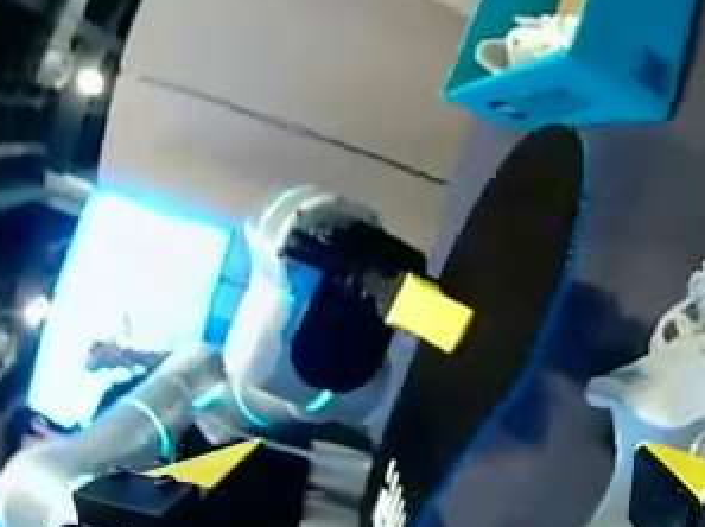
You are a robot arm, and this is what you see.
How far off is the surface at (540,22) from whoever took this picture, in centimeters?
55 cm.
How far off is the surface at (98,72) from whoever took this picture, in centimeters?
523 cm.
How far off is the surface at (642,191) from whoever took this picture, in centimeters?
45 cm.
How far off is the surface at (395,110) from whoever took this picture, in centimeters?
192 cm.
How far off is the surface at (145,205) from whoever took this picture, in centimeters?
188 cm.
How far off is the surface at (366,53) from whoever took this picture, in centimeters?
181 cm.
